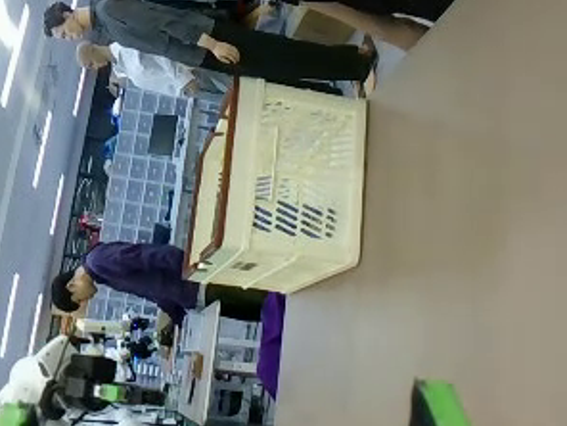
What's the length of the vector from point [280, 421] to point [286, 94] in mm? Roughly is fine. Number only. 583
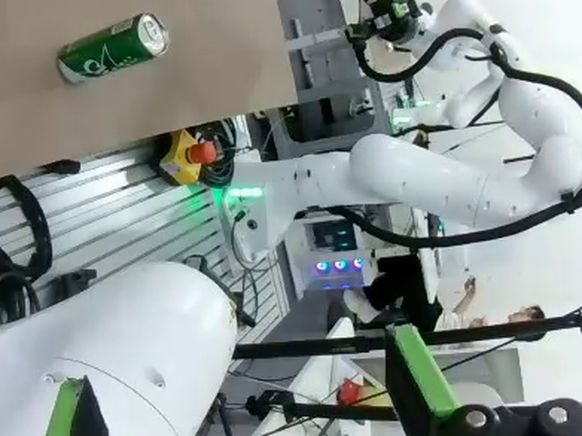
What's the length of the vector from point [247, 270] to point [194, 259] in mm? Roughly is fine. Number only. 171
